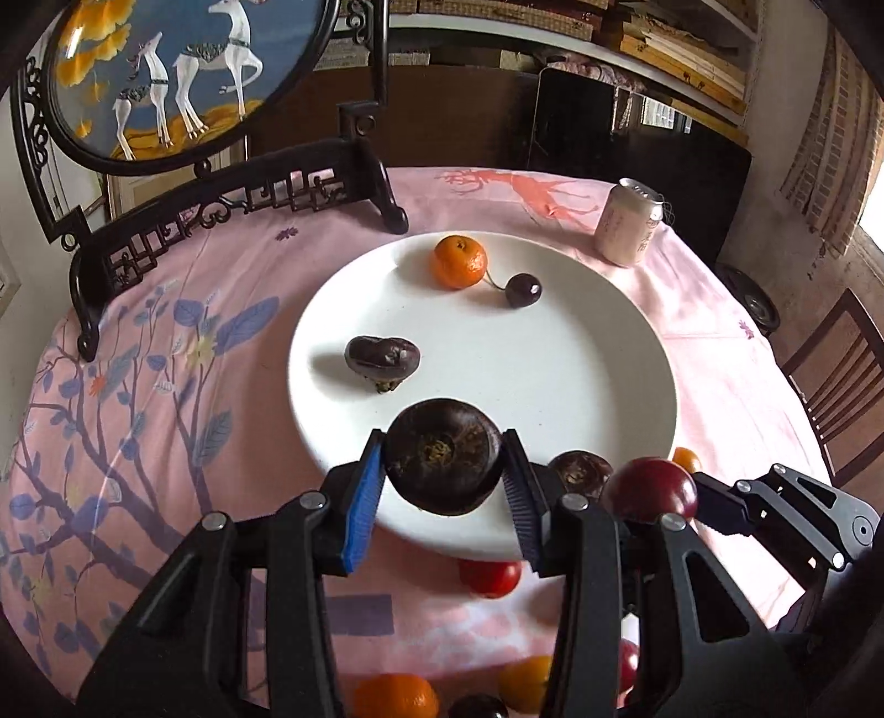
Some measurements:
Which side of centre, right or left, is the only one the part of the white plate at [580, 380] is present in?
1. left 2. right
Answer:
2. right
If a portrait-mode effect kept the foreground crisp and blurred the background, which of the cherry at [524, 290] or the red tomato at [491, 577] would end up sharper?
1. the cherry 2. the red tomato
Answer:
2. the red tomato
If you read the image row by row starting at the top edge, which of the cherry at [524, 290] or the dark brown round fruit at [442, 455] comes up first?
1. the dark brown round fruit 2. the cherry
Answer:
2. the cherry
